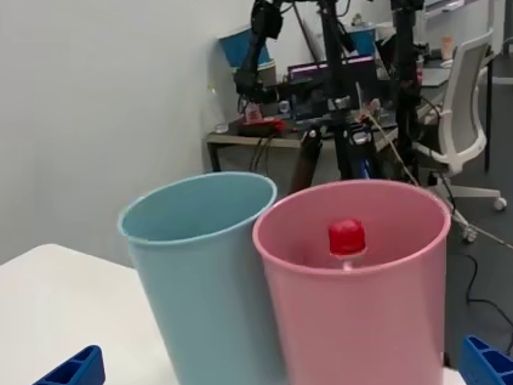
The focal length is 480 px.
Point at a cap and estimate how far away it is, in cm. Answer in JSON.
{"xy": [346, 236], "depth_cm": 40.9}
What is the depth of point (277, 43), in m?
2.356
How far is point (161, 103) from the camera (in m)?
1.850
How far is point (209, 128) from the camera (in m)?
2.067
